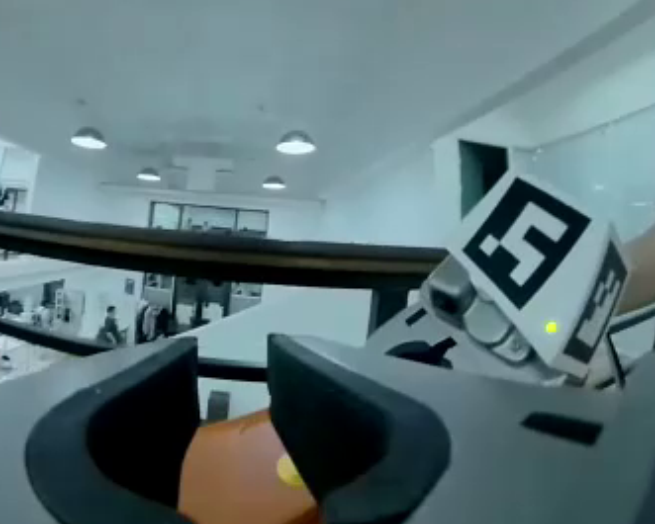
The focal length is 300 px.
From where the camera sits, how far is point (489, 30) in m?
1.908

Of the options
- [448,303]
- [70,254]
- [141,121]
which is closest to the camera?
[448,303]

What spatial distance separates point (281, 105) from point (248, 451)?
436.9 centimetres

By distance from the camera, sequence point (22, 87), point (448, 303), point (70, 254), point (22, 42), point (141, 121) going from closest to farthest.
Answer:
point (448, 303), point (70, 254), point (22, 42), point (22, 87), point (141, 121)

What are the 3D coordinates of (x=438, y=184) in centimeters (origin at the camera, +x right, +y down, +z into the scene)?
(123.7, -80.2, 325.5)

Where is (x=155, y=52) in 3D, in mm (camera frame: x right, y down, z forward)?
(-1827, -2344, 2401)

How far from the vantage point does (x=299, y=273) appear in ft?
1.589

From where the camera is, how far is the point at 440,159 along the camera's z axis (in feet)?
10.674

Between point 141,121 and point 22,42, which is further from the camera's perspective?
point 141,121

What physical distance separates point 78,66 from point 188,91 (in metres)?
1.508

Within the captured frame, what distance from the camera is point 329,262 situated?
0.487m

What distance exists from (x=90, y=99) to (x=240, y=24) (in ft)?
8.293

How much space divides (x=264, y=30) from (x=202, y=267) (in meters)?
3.144

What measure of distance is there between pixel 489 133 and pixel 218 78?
3405 millimetres

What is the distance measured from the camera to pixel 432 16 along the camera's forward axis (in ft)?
7.706

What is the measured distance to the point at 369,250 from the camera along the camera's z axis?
51.3 centimetres

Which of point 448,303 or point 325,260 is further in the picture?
point 325,260

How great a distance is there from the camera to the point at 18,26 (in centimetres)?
130.2

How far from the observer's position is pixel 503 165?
356.8 centimetres

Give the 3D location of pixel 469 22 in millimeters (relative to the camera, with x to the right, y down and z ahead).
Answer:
(1349, -1903, 2036)

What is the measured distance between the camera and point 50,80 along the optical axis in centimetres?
218.9

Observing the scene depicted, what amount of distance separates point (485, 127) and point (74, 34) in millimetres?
4757

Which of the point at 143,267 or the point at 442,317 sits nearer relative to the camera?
the point at 442,317
